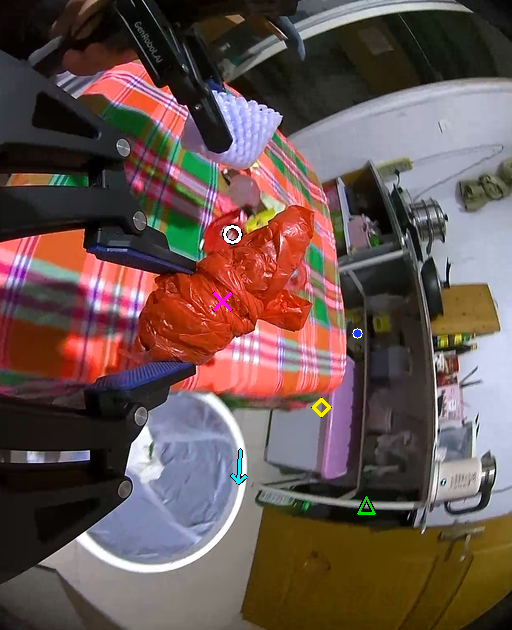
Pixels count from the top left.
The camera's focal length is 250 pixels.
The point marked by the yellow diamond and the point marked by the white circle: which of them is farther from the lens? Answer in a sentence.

The point marked by the yellow diamond is further away.

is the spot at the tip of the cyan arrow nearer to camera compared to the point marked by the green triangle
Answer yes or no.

yes

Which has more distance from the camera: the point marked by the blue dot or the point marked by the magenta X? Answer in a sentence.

It's the point marked by the blue dot.

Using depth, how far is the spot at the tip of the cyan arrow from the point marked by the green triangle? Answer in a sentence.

It's about 0.659m.

